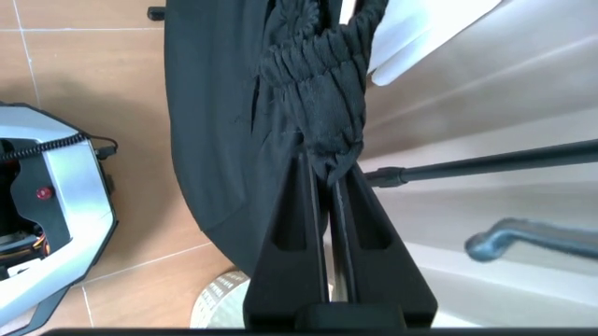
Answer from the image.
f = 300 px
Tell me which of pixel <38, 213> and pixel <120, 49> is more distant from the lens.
Pixel <120, 49>
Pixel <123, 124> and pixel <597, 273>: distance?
48.9 inches
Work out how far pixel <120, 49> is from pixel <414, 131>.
39.4 inches
